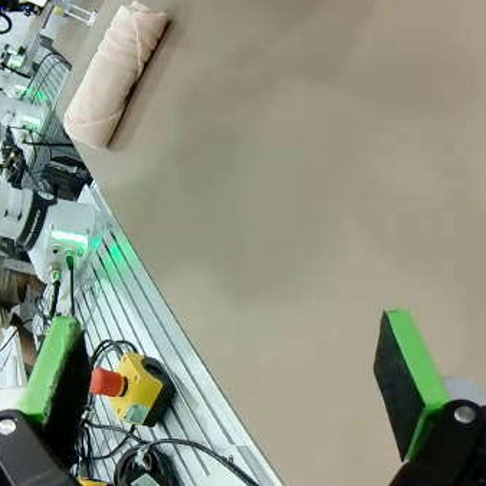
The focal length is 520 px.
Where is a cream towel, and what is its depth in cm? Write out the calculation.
Pixel: (94, 114)
Edges: (80, 141), (146, 7)
Size in pixels = sqrt((146 - 80)**2 + (141 - 7)**2) = 149 px
Real size ~ 21.3 cm
Distance = focal length * real size / size in pixels = 520 * 21.3 / 149 = 74.3 cm
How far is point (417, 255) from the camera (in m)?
0.274
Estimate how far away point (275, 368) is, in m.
0.332
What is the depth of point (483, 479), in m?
0.094
